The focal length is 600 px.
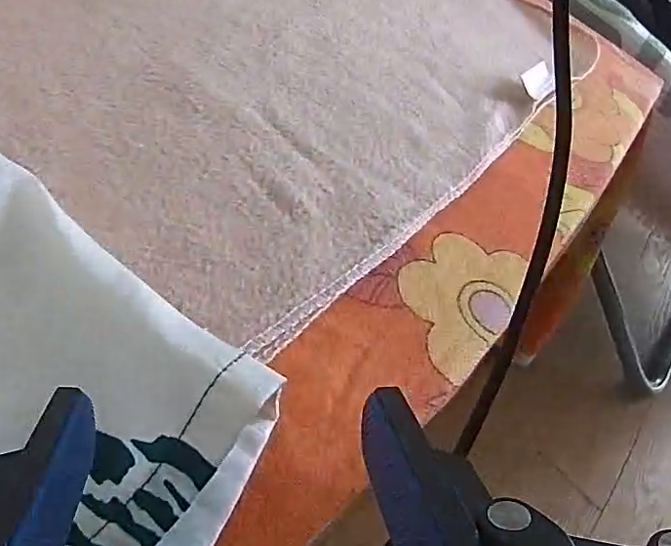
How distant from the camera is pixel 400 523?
0.093 meters

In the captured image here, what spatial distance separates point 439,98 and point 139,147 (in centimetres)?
14.9

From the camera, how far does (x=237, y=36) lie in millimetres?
262

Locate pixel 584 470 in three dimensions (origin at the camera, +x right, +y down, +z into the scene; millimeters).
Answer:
(294, 225, 625)

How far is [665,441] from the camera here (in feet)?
2.260

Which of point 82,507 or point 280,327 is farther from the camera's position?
point 280,327

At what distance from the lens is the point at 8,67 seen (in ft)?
0.674

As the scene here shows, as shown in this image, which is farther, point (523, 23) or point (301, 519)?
point (523, 23)

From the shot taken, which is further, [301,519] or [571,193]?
[571,193]

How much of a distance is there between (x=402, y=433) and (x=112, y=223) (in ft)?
0.381

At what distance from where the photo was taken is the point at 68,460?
0.307 feet

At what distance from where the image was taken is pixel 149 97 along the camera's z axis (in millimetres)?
216

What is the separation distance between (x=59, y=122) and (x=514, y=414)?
22.98 inches

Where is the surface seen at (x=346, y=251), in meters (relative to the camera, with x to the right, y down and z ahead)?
(0.004, -0.007, 0.197)

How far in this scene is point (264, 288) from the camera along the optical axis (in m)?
0.177

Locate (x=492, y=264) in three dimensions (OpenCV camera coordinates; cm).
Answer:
(5.9, -0.3, 21.9)

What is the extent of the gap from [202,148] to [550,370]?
1.990ft

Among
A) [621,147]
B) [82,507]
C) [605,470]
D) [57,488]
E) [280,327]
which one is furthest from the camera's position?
[605,470]

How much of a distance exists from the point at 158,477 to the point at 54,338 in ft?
0.160

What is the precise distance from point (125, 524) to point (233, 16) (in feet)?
0.785

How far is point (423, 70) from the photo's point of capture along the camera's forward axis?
29.3 cm

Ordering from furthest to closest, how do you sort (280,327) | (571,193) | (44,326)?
(571,193), (280,327), (44,326)

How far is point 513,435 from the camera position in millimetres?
628
